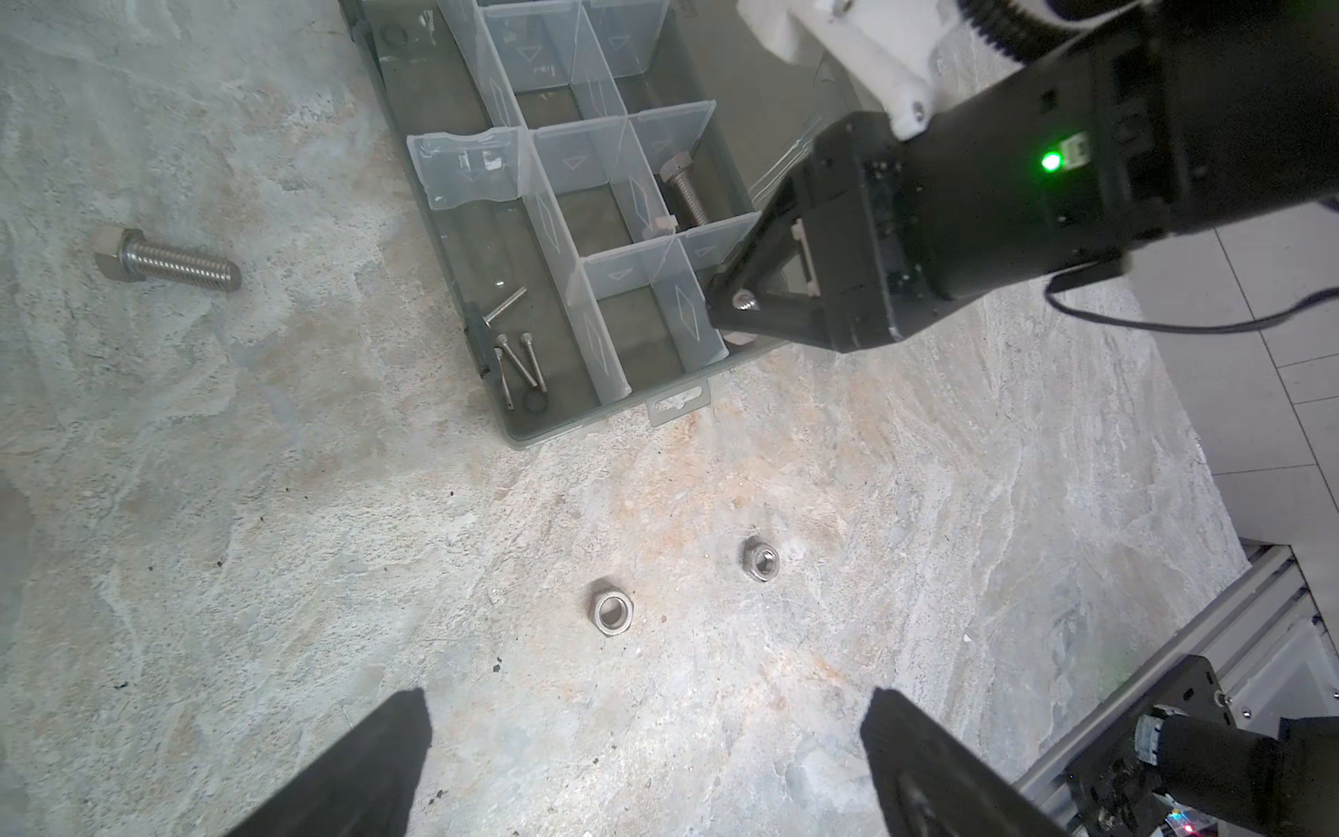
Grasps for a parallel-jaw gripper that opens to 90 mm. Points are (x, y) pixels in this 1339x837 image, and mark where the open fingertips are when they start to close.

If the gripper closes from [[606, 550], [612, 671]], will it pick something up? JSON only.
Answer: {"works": true}

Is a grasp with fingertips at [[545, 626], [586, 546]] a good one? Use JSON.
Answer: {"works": false, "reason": "misses"}

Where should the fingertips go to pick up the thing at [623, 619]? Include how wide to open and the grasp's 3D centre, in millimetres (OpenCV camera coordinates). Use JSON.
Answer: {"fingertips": [[588, 651], [627, 572]], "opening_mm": 47, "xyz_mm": [-24, 93, 279]}

